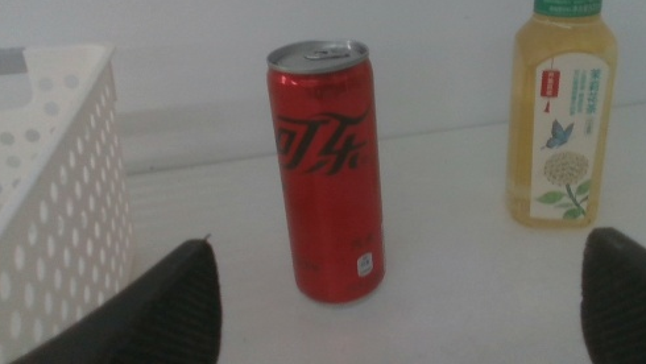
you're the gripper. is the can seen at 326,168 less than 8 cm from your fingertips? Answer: Nope
